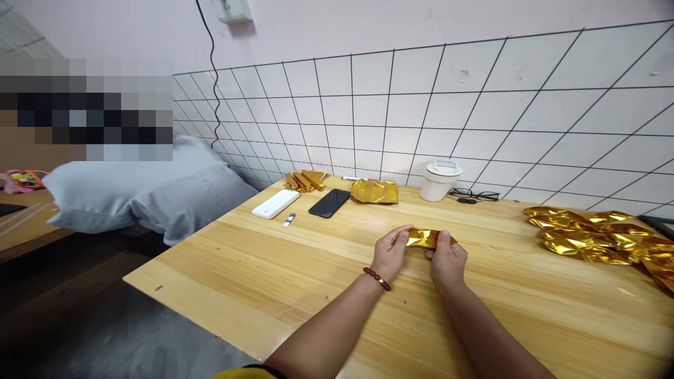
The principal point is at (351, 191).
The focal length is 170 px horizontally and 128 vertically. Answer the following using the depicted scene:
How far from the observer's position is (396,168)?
576 mm

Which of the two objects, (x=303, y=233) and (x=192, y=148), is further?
(x=192, y=148)

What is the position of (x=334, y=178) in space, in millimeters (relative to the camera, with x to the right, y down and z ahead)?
(-69, -69, 678)

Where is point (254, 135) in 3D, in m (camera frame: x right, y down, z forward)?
(-0.402, -0.308, 0.694)

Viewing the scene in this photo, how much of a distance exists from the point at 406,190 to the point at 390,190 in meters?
0.068

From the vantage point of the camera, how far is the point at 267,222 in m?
0.480

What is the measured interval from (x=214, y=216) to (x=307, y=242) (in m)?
0.457

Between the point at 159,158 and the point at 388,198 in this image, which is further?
the point at 159,158

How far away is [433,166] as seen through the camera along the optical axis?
45.8cm

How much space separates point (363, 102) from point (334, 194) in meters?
0.371

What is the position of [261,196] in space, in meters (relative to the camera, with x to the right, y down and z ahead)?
(-0.319, 0.025, 0.591)

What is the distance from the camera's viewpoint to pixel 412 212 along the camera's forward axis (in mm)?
491

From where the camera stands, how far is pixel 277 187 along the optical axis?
0.639m

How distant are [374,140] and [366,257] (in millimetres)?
442

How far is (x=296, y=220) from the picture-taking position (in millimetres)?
481

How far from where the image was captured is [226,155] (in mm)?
905

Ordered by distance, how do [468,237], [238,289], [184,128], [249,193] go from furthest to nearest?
[184,128], [249,193], [468,237], [238,289]

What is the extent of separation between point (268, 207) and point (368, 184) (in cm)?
34.5

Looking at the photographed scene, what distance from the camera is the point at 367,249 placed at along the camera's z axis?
39.1 cm

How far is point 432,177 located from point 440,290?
35.1 cm

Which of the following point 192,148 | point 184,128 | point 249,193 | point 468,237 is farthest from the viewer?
point 184,128

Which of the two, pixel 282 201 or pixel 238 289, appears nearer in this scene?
pixel 238 289

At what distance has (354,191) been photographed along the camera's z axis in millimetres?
574
